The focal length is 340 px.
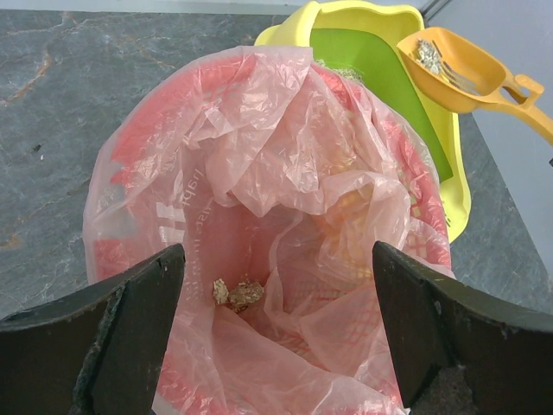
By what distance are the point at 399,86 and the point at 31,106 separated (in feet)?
1.686

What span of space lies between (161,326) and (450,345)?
0.310 feet

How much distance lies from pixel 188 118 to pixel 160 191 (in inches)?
1.96

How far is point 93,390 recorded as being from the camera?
0.262 ft

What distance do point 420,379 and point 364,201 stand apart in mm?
187

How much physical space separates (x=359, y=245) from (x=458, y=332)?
209 mm

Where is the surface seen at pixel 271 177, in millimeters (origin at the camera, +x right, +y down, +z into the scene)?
(-8, -24, 268)

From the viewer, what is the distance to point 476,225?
0.645 metres

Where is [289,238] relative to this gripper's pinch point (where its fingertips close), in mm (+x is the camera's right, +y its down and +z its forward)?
(11, 13, 219)

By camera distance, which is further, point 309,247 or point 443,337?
point 309,247

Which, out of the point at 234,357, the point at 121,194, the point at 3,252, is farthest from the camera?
the point at 3,252

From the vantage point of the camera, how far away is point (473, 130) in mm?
729

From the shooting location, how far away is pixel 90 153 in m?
0.379

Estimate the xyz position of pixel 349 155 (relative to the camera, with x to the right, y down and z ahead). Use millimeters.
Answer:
(55, -43, 275)

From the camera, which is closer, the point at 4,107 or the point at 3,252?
the point at 3,252

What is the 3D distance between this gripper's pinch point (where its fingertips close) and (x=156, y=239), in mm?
91

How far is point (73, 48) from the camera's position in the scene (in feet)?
1.323

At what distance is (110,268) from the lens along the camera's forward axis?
161 mm

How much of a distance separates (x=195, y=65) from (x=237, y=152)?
0.219ft

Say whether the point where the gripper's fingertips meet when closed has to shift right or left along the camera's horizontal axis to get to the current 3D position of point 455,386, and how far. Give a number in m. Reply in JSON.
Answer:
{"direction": "right", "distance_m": 0.042}

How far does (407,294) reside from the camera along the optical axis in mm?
105

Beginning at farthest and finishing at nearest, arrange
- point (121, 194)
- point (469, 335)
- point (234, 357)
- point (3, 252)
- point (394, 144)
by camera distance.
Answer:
point (3, 252), point (394, 144), point (234, 357), point (121, 194), point (469, 335)

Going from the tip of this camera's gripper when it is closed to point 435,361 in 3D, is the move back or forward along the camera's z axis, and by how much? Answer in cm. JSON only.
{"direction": "back", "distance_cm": 6.3}

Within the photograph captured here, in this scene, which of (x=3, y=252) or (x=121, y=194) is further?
(x=3, y=252)

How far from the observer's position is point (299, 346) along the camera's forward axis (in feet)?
0.982

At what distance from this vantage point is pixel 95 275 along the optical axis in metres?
0.159

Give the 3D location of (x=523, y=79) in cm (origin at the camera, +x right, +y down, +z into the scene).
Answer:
(23.3, -12.4, 32.3)
